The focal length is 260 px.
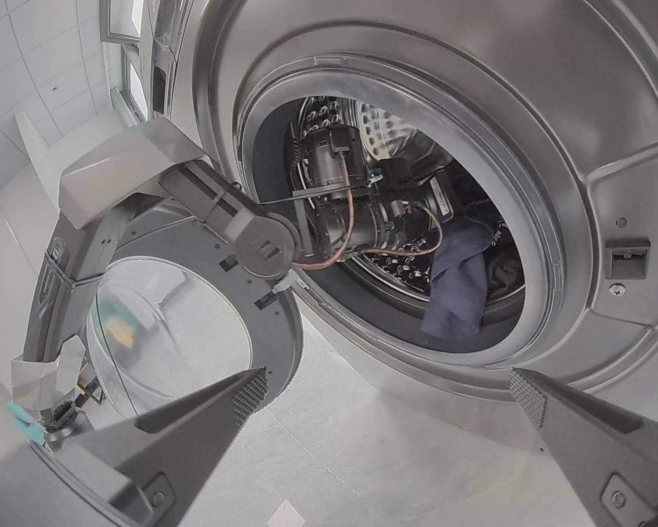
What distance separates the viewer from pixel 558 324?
127mm

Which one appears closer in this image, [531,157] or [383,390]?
[531,157]

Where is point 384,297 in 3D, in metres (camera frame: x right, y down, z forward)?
(0.081, 0.051, 0.381)

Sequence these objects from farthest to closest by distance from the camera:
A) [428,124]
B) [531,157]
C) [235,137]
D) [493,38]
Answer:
[235,137], [428,124], [531,157], [493,38]

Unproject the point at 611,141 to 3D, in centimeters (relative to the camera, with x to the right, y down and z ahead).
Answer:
(10.1, -4.3, 5.3)

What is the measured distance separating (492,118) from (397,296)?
31.0cm

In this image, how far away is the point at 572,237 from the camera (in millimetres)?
90

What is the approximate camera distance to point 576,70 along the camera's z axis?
0.157 feet

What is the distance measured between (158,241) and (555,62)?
17.03 inches

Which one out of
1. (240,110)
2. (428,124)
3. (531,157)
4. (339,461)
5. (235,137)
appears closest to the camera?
(531,157)

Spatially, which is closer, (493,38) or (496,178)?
(493,38)

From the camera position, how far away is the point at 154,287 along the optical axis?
1.186 feet

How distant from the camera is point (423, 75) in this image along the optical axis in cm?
9.1

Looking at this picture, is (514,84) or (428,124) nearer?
(514,84)

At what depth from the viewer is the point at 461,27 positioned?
0.217ft

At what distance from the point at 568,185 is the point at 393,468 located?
61.3cm

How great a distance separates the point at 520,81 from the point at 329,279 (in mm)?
332

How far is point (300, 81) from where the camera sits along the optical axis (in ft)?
0.441

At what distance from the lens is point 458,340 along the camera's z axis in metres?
0.269

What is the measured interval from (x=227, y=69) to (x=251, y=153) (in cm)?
7.7

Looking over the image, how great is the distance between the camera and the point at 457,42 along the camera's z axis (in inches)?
2.83

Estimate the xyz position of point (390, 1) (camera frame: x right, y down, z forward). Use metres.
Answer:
(0.020, -0.108, 0.075)

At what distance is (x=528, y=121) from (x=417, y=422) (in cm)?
62.6
